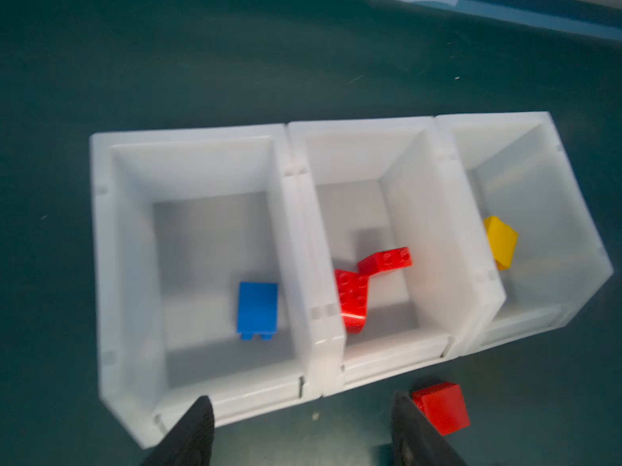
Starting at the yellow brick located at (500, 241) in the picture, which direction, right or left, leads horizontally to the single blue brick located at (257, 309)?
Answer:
Left.
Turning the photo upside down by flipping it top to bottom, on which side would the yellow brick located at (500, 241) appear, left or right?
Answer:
Right.
